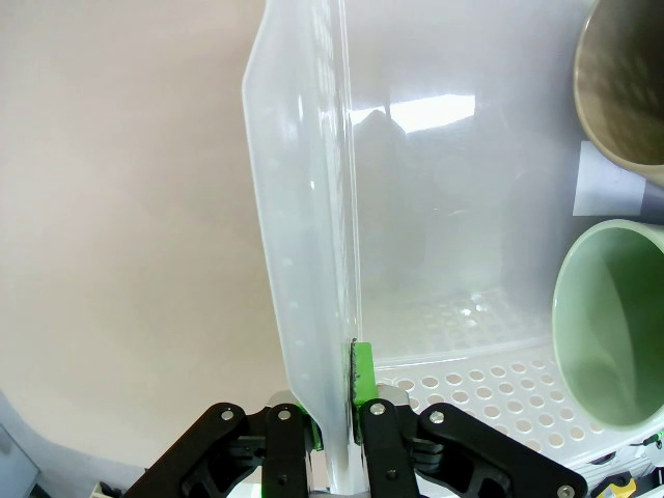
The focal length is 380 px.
How far away from the viewer does the spot at 132,405 sit? Roughly is fine. Answer in a sentence.
=> By my estimate, the spot at 132,405 is 260 millimetres from the camera.
Work out how far the spot at 52,437 is from the camera's viewpoint. Roughly is fine. Answer in a sentence.
=> The camera sees the spot at 52,437 at a depth of 323 millimetres.
Relative to the camera, is the spot at 204,284 nearer than the spot at 170,46?
=> no
The spot at 218,116 is how far from the camera? Roughly is fine. Answer in a sentence.
=> The camera is separated from the spot at 218,116 by 157 millimetres.
How far off is the spot at 442,336 from whoever took this picture? Roughly is fine. Answer in a sentence.
=> The spot at 442,336 has a depth from the camera of 221 millimetres.
Give me the direct distance from the spot at 132,405 to the spot at 61,151. Roughly is fine. Answer in a sentence.
=> The real-world distance between the spot at 132,405 and the spot at 61,151 is approximately 203 millimetres.
